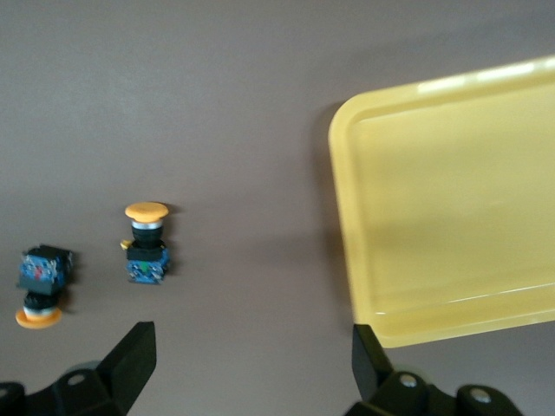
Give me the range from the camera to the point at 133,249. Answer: 32.7 centimeters
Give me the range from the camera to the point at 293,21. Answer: 30.4 centimeters
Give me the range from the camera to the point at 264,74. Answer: 31.5 centimeters
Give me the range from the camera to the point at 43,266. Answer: 33.2 centimeters
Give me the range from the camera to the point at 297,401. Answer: 40.4 centimeters
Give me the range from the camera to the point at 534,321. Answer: 35.4 centimeters
